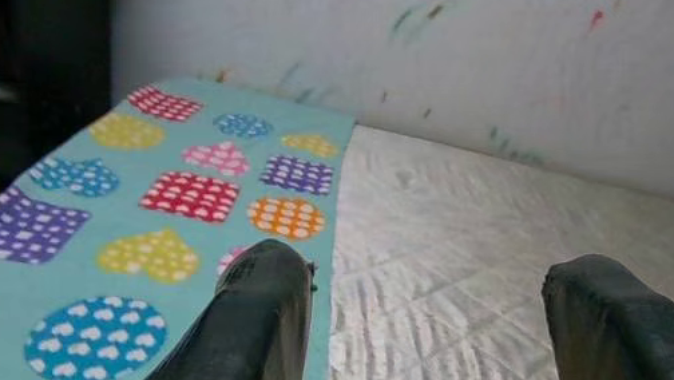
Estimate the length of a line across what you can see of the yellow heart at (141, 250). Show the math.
Real size ≈ 12.1 cm
Opposite edges: (108, 244), (197, 262)
Apparent size = √((197 - 108)² + (262 - 244)²) = 91 px
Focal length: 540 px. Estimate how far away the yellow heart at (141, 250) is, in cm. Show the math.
Distance from the camera = focal length · real size / apparent size = 540 · 12.1 / 91 = 71.8 cm
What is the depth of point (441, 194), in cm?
115.4
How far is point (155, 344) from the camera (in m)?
0.61
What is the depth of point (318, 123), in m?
1.30
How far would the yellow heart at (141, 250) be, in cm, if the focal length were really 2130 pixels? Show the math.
Distance from the camera = focal length · real size / apparent size = 2130 · 12.1 / 91 = 283.2 cm
